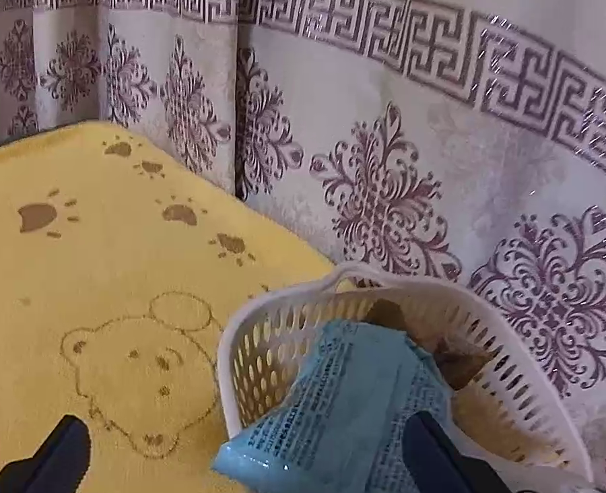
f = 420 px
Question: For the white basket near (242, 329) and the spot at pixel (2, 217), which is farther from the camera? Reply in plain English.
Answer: Between the white basket near (242, 329) and the spot at pixel (2, 217), the more distant from the lens is the spot at pixel (2, 217).

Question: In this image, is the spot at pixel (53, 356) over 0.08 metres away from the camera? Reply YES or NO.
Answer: YES

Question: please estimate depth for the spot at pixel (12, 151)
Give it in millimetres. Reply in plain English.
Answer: From the lens, the spot at pixel (12, 151) is about 355 millimetres away.

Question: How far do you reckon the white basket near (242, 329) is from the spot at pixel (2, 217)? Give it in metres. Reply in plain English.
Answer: The straight-line distance between the white basket near (242, 329) and the spot at pixel (2, 217) is 0.257 metres.

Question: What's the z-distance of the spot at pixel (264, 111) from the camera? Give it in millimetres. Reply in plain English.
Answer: The camera is separated from the spot at pixel (264, 111) by 333 millimetres.

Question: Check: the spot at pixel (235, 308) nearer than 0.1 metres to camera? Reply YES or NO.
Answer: NO

